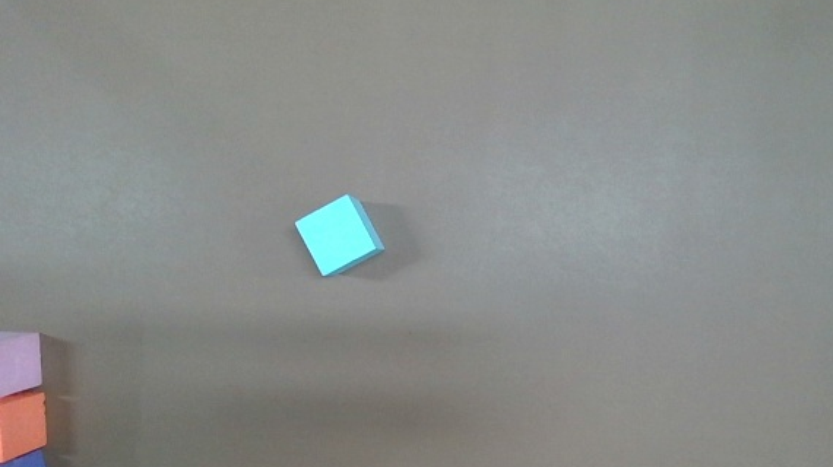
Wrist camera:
<question>If you tore the picture into two strips with a vertical tear separating the blue block at 339,234 from the purple block at 21,361, which strip would the blue block at 339,234 be on, the left or right strip?
a: right
b: left</question>
<answer>a</answer>
<question>Cropping away the half of the image with the purple block at 21,361, which half would be kept, right or left?
a: right
b: left</question>
<answer>a</answer>
